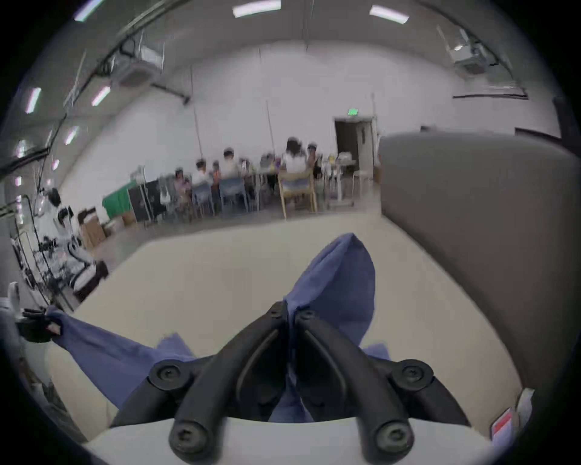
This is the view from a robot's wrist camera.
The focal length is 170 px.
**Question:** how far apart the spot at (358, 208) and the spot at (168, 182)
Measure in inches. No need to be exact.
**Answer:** Close to 147 in.

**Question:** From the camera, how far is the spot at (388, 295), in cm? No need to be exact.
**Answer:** I'd estimate 47 cm.

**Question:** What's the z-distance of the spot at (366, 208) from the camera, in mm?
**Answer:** About 2723 mm.

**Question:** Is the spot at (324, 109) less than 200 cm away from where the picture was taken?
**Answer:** no

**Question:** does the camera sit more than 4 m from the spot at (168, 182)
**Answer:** no

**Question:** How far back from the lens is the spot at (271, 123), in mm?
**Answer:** The depth is 4819 mm.

